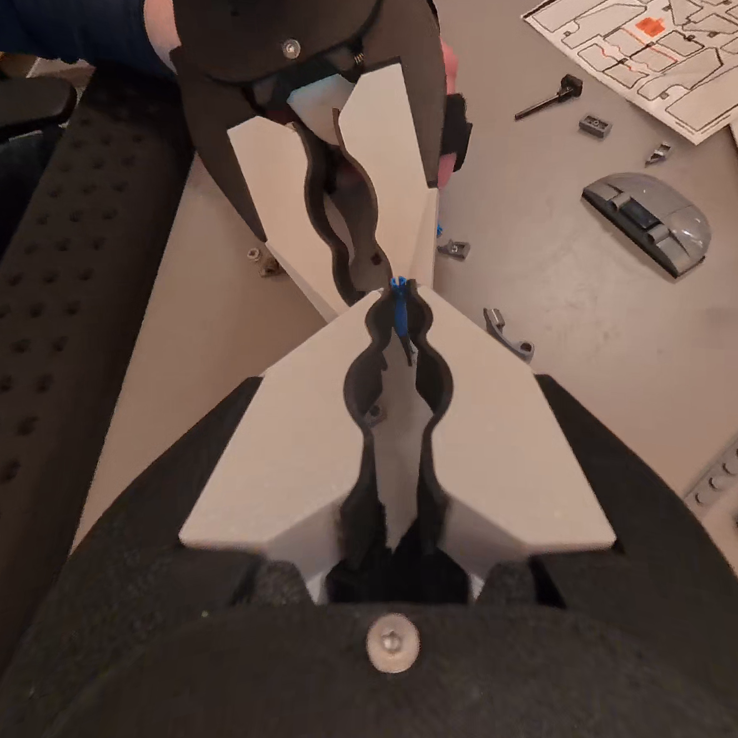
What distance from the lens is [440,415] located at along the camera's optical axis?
8.5 cm

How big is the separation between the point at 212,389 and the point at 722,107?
0.30 meters

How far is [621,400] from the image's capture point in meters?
0.18

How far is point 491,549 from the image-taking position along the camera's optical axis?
0.07 metres

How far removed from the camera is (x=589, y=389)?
0.624ft

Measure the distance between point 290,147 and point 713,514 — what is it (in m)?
0.20

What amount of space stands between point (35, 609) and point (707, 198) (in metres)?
0.36

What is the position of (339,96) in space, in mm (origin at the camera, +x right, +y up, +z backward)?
(-10, 101, -159)

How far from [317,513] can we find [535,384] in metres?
0.05

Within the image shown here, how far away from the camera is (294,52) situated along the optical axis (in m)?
0.14

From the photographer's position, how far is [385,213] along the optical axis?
15.2cm

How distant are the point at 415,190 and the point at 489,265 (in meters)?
0.09

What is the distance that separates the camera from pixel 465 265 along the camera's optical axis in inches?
8.94

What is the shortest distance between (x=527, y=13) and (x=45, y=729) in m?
0.39

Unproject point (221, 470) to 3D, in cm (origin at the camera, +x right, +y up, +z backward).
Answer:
(-2.4, -1.6, -7.7)

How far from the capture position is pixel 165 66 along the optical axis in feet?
0.94

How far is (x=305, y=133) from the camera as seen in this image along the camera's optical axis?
15.5 cm

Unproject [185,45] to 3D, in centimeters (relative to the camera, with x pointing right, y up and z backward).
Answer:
(-6.2, 11.1, -14.9)

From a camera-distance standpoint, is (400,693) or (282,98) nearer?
(400,693)
